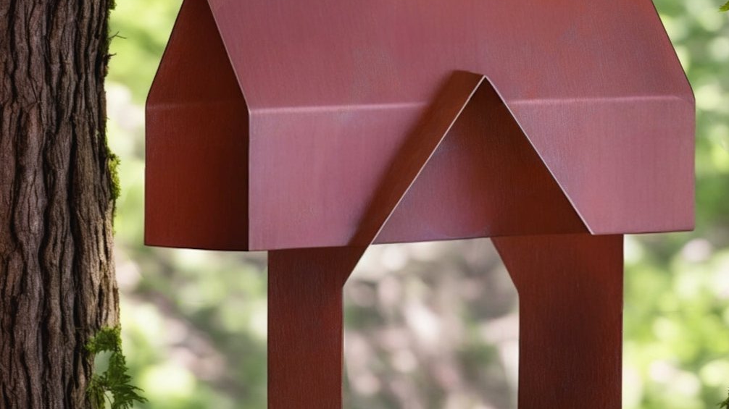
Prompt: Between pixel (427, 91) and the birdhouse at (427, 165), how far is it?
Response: They're about 4.0 centimetres apart.

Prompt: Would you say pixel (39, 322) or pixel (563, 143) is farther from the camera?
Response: I'd go with pixel (39, 322).

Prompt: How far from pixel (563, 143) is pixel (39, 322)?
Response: ~32.5 centimetres

